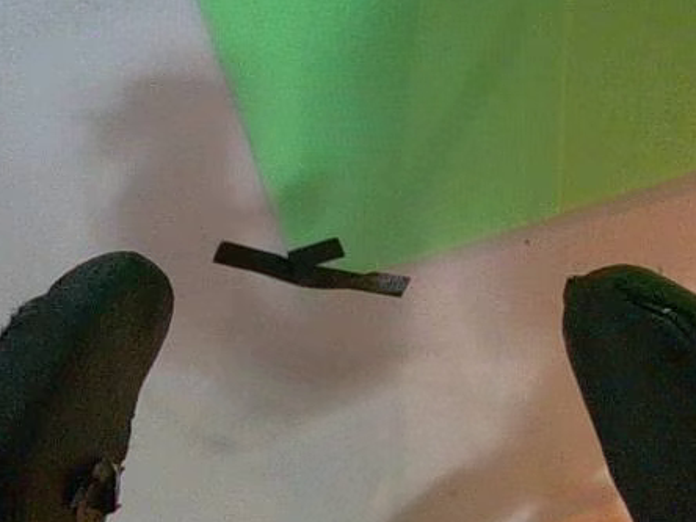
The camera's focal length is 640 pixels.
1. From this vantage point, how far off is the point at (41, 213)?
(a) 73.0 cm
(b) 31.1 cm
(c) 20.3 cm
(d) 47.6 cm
(b) 31.1 cm
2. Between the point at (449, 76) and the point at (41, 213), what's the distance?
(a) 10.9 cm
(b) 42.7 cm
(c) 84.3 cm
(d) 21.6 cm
(d) 21.6 cm
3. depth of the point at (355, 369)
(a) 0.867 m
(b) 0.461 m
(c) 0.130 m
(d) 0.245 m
(b) 0.461 m
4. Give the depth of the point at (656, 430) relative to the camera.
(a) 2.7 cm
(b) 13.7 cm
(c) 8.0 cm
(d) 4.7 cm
(c) 8.0 cm
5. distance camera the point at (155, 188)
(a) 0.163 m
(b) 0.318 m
(b) 0.318 m
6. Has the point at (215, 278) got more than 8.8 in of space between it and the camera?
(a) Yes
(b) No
(a) Yes
